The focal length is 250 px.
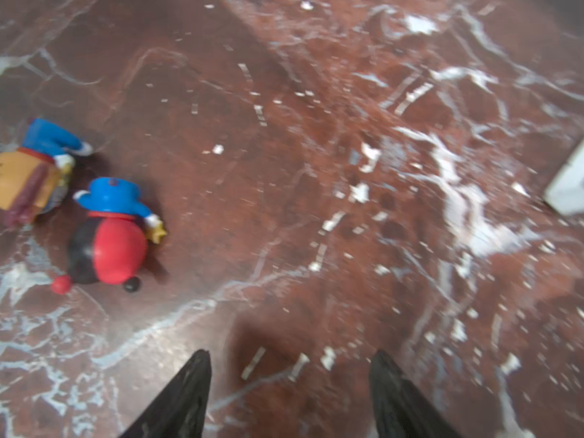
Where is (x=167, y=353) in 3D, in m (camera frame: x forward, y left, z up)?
(0.114, 0.059, -0.059)

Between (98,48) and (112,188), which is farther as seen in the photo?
(98,48)

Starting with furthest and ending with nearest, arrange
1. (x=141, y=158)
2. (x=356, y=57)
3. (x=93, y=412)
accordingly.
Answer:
(x=356, y=57) > (x=141, y=158) > (x=93, y=412)

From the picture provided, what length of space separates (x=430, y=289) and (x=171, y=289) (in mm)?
132

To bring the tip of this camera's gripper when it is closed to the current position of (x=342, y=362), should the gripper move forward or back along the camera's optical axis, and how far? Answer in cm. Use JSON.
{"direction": "forward", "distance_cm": 2.5}

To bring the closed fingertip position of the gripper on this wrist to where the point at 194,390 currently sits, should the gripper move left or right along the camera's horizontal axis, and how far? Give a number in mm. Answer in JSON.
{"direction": "left", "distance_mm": 27}

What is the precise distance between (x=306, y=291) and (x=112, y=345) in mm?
94

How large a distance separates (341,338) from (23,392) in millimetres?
146

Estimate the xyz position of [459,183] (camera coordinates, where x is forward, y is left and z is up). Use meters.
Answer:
(0.145, -0.097, 0.019)

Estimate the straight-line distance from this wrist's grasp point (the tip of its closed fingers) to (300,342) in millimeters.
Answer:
27

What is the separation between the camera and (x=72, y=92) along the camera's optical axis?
142mm

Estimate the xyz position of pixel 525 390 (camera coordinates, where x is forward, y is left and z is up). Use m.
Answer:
(0.122, -0.114, -0.078)

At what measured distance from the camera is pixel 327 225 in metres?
0.134

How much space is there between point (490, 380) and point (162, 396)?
0.480 ft

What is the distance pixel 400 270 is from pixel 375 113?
88 millimetres

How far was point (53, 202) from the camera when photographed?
0.117 meters

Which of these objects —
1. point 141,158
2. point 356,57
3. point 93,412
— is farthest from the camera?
point 356,57

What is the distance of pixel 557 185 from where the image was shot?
5.80 inches

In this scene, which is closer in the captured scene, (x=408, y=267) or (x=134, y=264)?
(x=134, y=264)

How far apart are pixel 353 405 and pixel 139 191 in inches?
5.78

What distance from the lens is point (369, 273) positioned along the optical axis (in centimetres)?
13.0

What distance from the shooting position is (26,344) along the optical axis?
0.111 metres

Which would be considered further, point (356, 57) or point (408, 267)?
point (356, 57)

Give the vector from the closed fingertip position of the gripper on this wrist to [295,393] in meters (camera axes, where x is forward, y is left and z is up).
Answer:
(0.020, -0.005, -0.025)

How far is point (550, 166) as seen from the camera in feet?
0.499

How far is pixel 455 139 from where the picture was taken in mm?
152

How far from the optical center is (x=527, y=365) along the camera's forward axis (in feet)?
0.409
